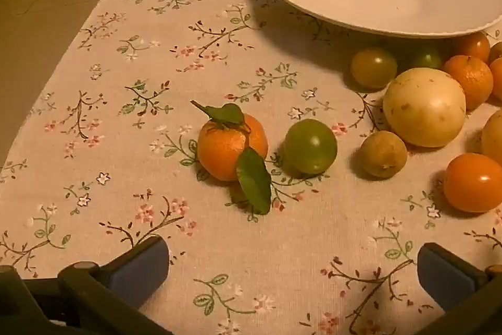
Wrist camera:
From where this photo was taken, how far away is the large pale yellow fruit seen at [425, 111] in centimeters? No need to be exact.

21

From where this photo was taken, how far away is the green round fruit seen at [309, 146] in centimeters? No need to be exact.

21

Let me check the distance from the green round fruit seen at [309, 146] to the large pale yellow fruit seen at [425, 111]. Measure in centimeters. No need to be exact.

7

